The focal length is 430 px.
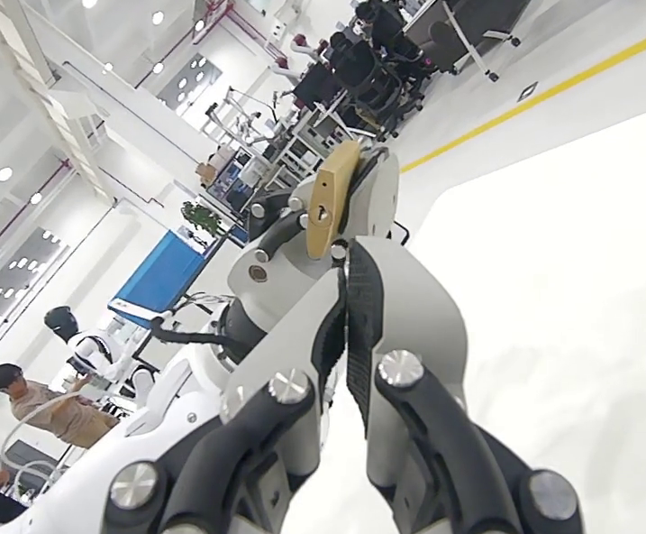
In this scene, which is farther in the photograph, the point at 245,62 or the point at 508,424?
the point at 245,62

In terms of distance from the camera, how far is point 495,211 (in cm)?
55.0

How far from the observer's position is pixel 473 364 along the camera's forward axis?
42.2cm

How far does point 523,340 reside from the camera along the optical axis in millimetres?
386

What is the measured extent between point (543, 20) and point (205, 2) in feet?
16.803

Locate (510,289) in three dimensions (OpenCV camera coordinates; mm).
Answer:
(196, 21, 441)

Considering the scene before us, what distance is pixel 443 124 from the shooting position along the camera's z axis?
3.474m

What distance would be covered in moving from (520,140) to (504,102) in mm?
629

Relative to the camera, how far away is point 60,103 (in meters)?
4.918

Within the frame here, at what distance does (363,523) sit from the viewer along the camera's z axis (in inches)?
16.54

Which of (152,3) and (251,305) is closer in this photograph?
(251,305)

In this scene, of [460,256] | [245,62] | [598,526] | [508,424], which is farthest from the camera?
[245,62]

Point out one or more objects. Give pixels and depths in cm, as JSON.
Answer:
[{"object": "dark keyhole", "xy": [323, 209], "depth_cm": 20.0}]

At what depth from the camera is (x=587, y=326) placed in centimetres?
33.9

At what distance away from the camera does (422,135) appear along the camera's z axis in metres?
3.810

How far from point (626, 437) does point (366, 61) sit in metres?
4.809

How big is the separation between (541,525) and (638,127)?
0.489 m

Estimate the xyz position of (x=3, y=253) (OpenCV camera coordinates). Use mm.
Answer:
(-4526, -212, 6019)
